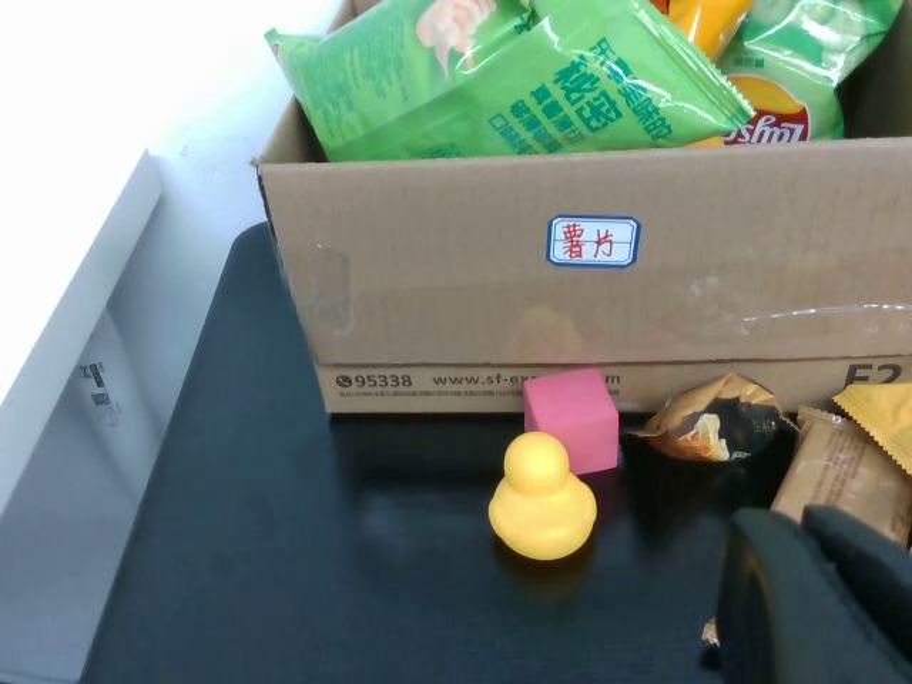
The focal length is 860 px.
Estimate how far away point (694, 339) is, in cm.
39.5
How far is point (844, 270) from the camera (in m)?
0.364
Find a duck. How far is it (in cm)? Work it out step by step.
Position in the image: (540, 499)
Edge pixels: (528, 558), (563, 445)
Size in the image = √((563 - 528)² + (558 - 445)²) = 118 px
True size ≈ 5.1 cm
Depth = focal length × true size / size in the image = 860 × 5.1 / 118 = 37.2 cm
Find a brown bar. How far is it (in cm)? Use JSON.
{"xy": [841, 478], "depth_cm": 36.0}
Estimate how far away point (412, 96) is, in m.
0.360
